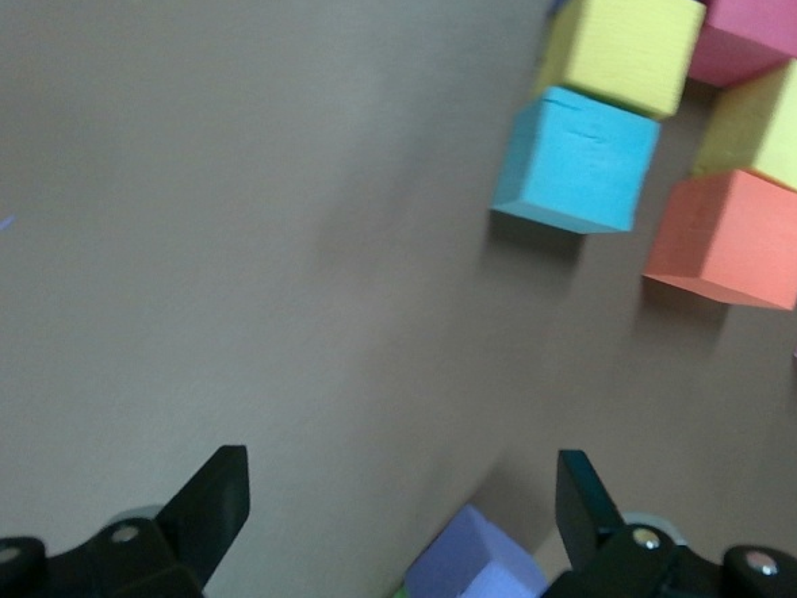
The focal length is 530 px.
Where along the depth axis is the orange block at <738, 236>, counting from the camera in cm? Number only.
28.1

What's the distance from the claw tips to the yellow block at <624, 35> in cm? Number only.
23.3

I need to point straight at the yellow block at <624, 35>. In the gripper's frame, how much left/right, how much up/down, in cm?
right by 10.4 / up by 17.5

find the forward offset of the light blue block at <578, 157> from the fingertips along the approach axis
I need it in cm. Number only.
11.2

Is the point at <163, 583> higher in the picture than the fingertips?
no

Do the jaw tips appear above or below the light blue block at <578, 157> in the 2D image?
below

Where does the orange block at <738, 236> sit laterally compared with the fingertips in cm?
right by 17.3

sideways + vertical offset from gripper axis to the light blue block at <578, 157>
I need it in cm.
right by 8.2 / up by 11.4

